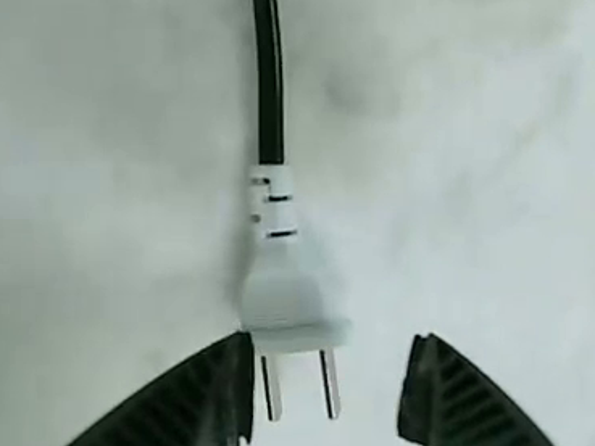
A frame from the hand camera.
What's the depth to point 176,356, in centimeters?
15.7 centimeters

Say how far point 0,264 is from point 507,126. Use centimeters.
10.7 centimeters

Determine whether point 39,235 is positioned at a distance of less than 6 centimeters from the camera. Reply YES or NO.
NO

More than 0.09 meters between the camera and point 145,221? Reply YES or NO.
YES

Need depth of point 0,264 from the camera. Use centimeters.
15.1 centimeters

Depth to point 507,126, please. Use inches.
5.7 inches

